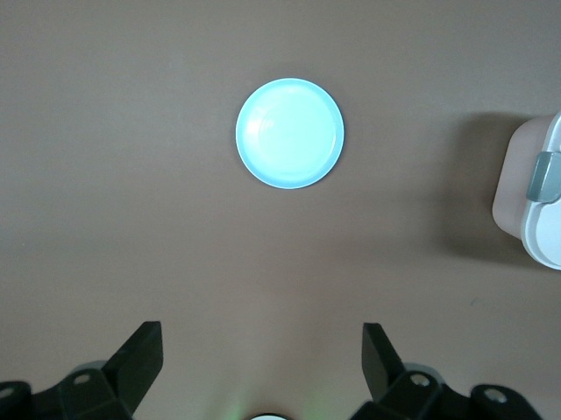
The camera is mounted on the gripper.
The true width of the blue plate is 18.3 cm.
